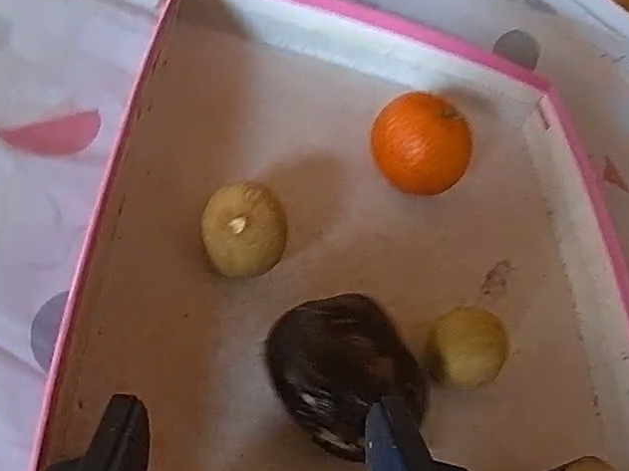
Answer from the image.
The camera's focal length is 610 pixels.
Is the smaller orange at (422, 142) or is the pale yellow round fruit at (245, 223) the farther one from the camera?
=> The smaller orange
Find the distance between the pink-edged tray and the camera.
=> Approx. 9.9 inches
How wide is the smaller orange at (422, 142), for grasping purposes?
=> Approx. 1.5 inches
